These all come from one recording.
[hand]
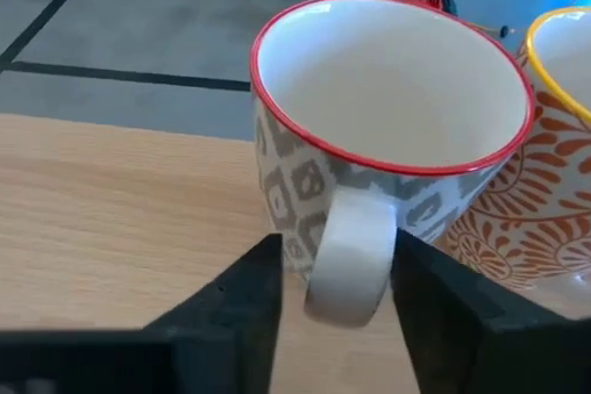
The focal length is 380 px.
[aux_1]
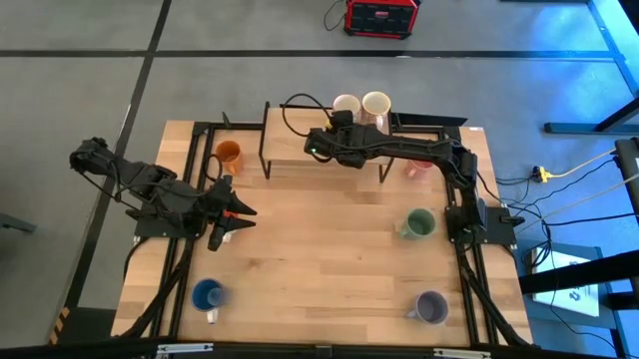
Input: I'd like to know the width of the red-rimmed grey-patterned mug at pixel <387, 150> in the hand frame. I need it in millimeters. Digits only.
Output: 78
